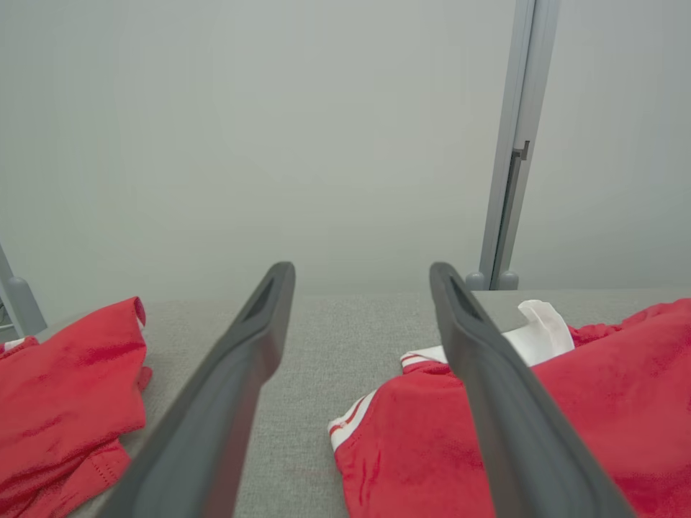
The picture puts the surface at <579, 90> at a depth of 54.9 cm.
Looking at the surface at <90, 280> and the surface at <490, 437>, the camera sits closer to the surface at <490, 437>.
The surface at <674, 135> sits 56.4 cm from the camera.
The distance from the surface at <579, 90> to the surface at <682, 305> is 39.9 cm.
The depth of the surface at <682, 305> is 33.7 cm.
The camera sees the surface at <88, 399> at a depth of 24.0 cm.
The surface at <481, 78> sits 55.2 cm from the camera.
